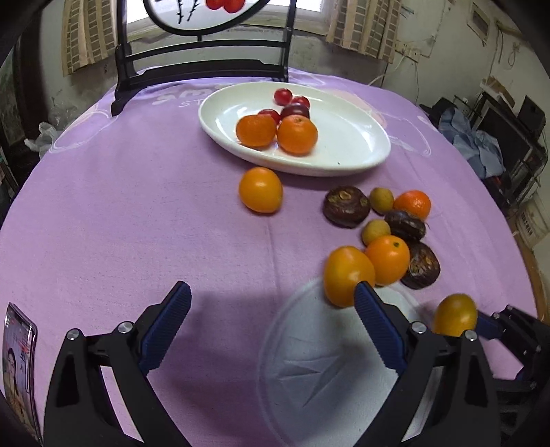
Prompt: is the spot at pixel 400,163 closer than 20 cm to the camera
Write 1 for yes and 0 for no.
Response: 0

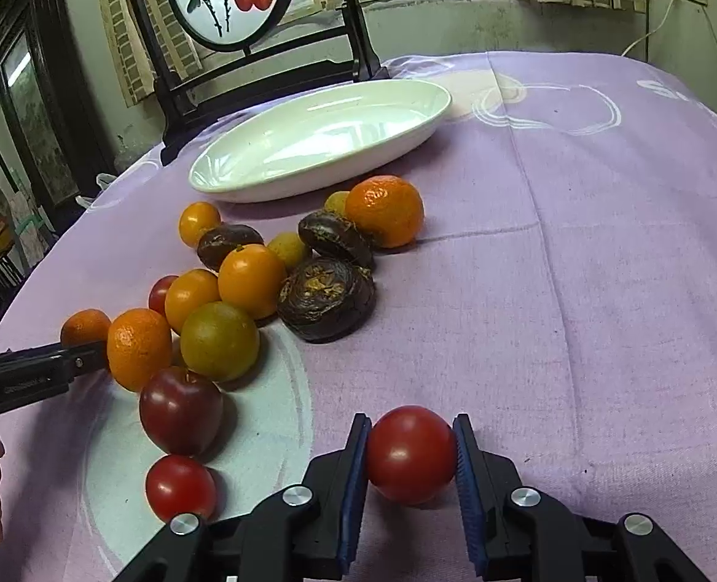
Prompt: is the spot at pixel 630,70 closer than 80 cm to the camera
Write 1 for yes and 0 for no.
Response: 1

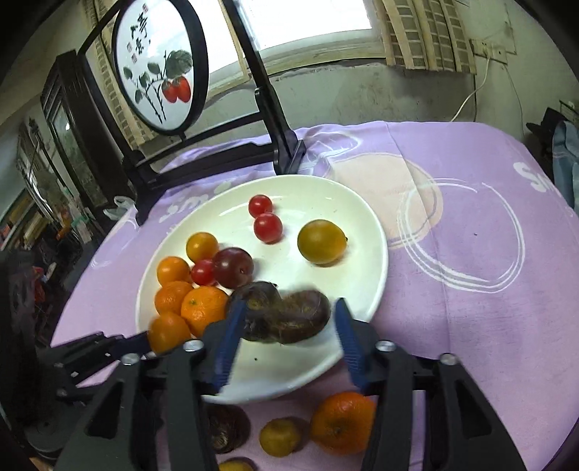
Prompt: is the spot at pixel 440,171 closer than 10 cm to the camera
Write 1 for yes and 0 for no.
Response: 0

